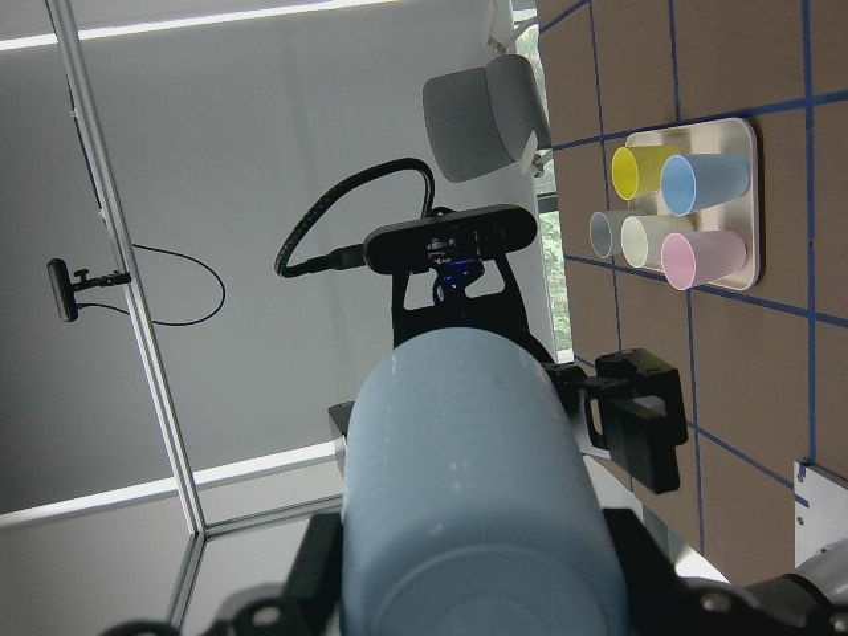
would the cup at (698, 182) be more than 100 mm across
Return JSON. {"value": false}
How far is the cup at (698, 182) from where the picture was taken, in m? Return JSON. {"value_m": 0.740}
